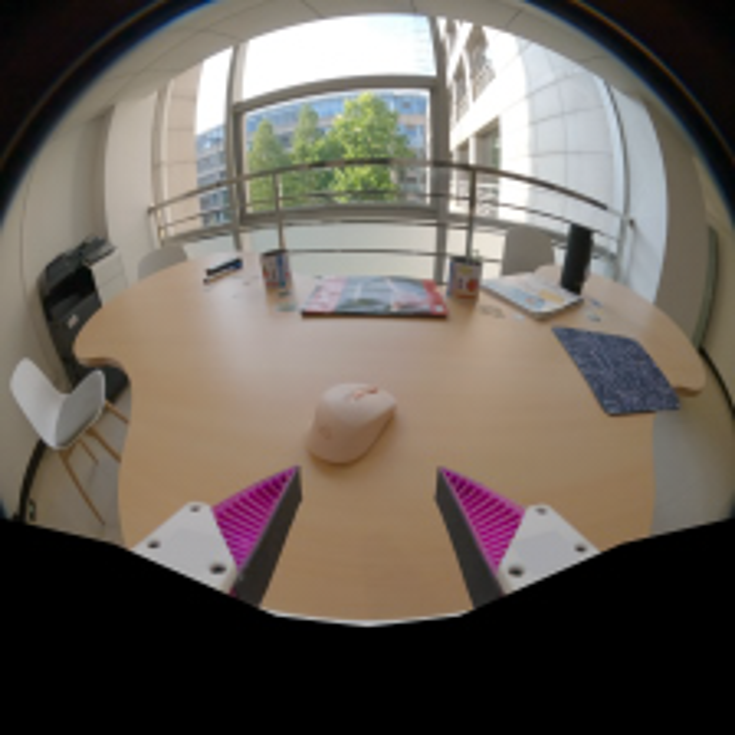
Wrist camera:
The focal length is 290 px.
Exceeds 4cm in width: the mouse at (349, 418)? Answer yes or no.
Yes.

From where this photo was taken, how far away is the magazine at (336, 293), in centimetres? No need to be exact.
60cm.

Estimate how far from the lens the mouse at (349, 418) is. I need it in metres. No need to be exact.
0.28m.

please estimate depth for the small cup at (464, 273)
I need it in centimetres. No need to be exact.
54cm.

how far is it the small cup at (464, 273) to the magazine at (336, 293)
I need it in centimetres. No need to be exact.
27cm.

